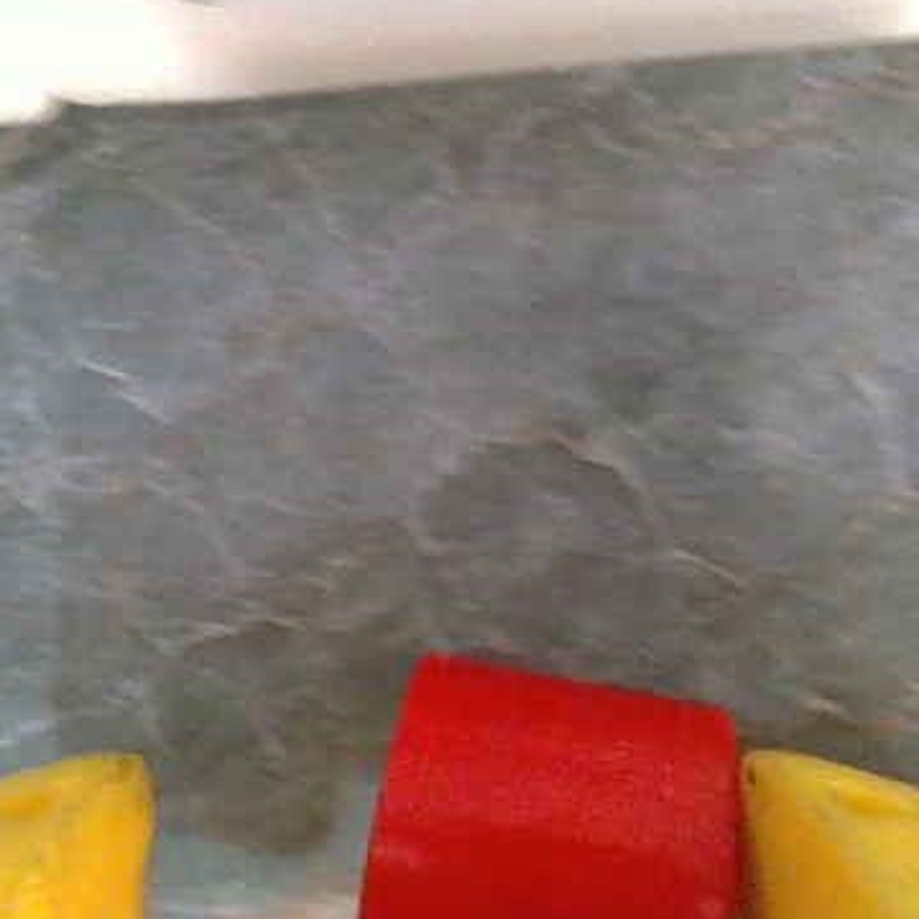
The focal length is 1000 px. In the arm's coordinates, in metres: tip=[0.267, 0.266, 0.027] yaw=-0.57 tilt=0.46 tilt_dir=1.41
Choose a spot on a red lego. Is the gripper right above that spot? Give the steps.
Red lego: at (550, 861)
Going straight down, the gripper lands at: (443, 801)
Gap right in the image ≈ 0.012 m
Gap up in the image ≈ 0.000 m
Image right, in the arm's axes = (cos(yaw), sin(yaw)) = (cos(-0.57), sin(-0.57)) = (0.842, -0.540)
Image up, in the arm's axes = (-sin(yaw), cos(yaw)) = (0.540, 0.842)
Move = gap right × image right + gap up × image up = 0.012 × (0.842, -0.540) + 0.000 × (0.540, 0.842) = (0.010, -0.006) m
Target = tip + move = (0.267, 0.266) + (0.010, -0.006) = (0.277, 0.260) m
Length of the move = √(0.010² + (-0.006)²) = 0.012 m
Lined up (within 0.02 m)? 0.012 < 0.02, so yes
